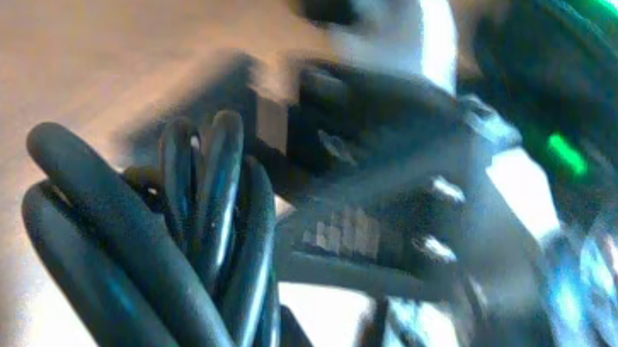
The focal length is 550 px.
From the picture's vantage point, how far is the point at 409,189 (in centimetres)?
17.2

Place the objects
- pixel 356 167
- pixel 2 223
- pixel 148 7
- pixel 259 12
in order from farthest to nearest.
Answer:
pixel 259 12 > pixel 148 7 > pixel 2 223 > pixel 356 167

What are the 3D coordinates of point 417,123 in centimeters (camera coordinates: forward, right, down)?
(18.4, 3.4, -1.6)

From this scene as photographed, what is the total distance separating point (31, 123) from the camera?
353 millimetres

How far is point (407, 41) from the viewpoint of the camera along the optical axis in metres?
0.21

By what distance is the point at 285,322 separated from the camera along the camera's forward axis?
86 mm

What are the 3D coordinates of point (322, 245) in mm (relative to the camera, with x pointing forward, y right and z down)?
(171, 3, 22)

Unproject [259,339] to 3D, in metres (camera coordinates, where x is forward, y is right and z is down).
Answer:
(0.076, -0.007, 0.022)

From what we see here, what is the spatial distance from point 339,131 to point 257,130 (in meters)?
0.05

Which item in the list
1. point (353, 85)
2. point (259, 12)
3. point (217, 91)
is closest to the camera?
point (353, 85)

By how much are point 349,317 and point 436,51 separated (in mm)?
387

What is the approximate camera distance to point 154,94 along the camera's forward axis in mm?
464

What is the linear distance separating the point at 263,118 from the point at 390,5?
0.09 metres

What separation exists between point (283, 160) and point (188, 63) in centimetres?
30.0

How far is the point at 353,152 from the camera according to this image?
23.0cm

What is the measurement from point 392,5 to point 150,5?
0.38m

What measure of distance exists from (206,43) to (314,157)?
1.165ft

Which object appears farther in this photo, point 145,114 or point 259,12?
point 259,12

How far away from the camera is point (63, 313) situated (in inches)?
12.53

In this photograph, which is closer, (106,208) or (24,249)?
(106,208)

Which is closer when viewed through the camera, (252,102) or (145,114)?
(252,102)

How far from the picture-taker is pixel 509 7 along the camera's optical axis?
24.1 centimetres

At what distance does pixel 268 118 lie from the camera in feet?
0.86
